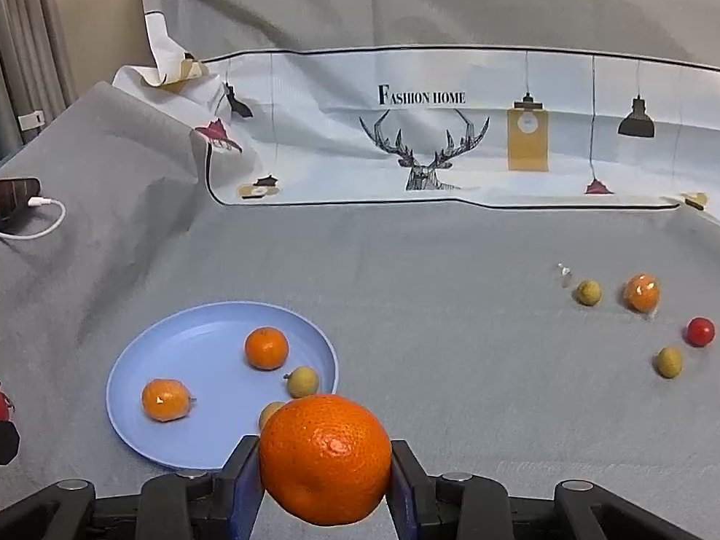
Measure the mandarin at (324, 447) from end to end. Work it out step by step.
Real size ≈ 3.2 cm
Opposite edges: (324, 393), (324, 526)
Apparent size = 526 - 393 = 133 px
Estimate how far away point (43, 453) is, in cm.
38.8
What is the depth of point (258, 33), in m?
0.729
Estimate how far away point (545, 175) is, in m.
0.727
